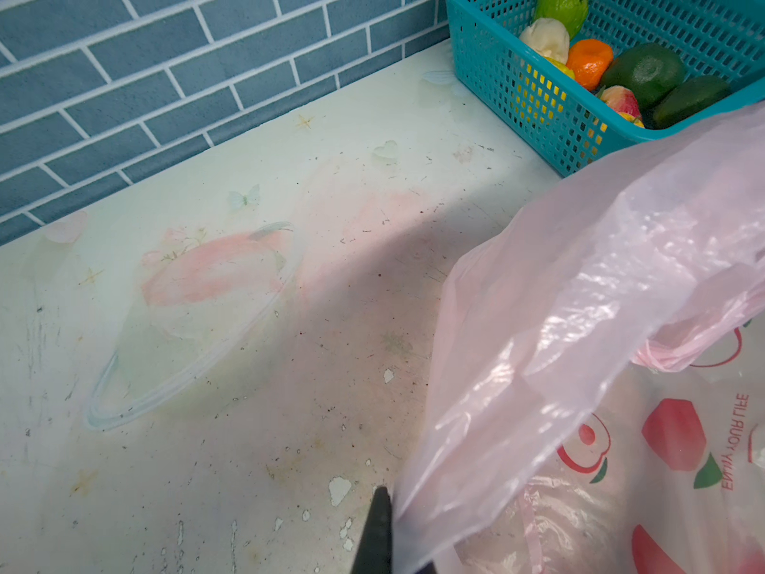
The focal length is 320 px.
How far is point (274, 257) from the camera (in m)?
0.38
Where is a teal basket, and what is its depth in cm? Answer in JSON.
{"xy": [753, 42], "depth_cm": 34.7}
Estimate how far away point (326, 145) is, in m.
0.44
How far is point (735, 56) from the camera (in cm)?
36.5
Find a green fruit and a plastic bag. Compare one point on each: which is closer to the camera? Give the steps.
Green fruit: at (648, 68), depth ≈ 37.4 cm
Plastic bag: at (680, 234), depth ≈ 8.0 cm
Compare the depths: 8.0 < 37.4
Closer: plastic bag
